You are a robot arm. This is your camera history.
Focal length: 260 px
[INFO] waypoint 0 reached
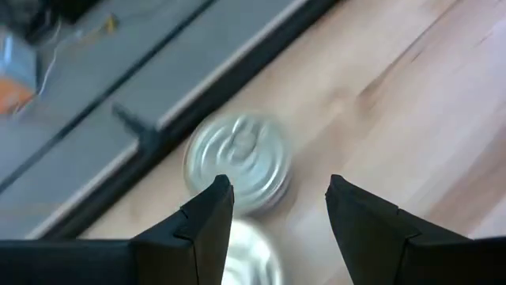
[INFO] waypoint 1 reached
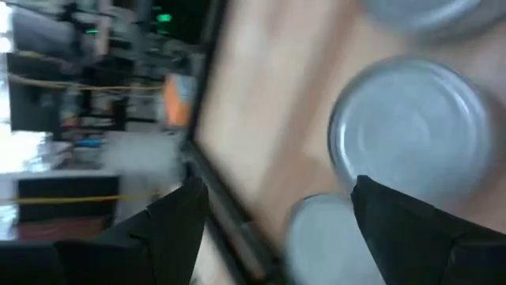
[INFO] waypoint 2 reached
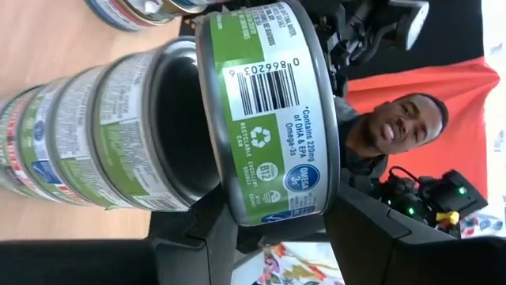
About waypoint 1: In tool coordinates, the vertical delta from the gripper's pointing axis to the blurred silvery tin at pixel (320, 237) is 9.2 cm down.
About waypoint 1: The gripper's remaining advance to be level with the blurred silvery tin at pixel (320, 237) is 8.0 cm.
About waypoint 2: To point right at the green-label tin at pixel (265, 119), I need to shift 0.7 cm left and 3.7 cm up.
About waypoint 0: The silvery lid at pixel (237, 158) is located 9.1 cm from the end effector's fingertips.
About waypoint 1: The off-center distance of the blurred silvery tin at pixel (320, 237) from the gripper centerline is 4.5 cm right.
